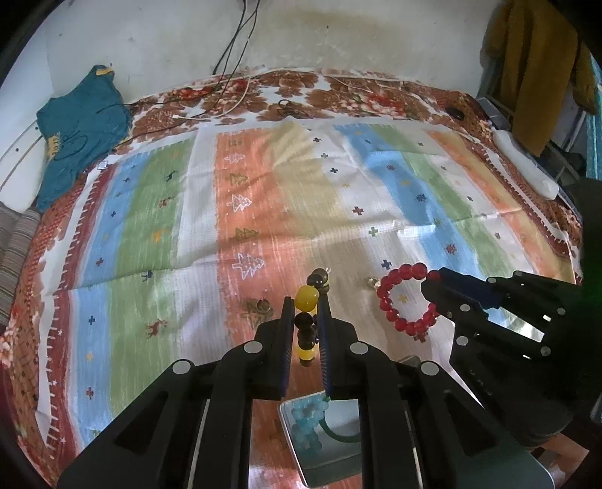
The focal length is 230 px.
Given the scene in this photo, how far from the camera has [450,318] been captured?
0.393 ft

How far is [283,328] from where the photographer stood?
90 millimetres

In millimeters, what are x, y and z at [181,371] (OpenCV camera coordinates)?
(-41, 41, 61)

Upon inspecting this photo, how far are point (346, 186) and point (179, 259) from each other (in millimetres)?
305

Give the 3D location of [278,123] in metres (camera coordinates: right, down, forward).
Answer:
(-0.068, -0.329, 0.546)

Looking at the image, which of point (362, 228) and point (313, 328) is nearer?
point (313, 328)

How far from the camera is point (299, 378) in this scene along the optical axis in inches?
8.97

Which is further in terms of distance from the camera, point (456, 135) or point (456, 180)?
point (456, 135)

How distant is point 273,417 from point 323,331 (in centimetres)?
18.4

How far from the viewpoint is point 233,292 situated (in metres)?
0.279

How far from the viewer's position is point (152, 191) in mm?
375

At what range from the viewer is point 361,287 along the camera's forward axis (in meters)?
0.297

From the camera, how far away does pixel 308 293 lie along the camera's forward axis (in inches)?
4.54

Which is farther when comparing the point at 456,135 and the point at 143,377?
the point at 456,135

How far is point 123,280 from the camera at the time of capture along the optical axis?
0.847 ft

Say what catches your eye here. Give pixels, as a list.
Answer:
- green band [339, 437]
- pale blue bead bracelet [309, 421]
- yellow-and-brown bead bracelet [307, 301]
- red bracelet [408, 299]
- shiny tray [327, 463]

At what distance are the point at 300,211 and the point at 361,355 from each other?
308 millimetres

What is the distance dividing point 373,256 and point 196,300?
0.816ft
